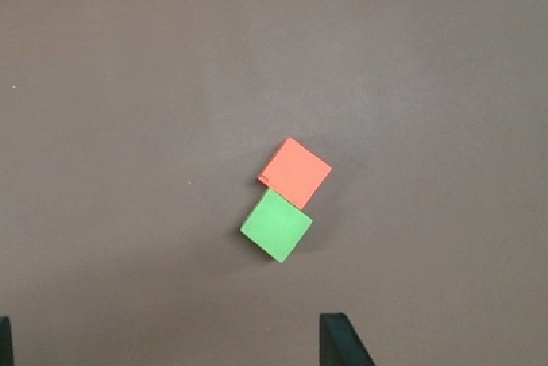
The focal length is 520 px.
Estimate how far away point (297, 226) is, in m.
0.580
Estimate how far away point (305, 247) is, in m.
0.635
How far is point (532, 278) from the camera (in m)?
0.611
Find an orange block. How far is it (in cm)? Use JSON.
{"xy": [296, 173], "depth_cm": 58.4}
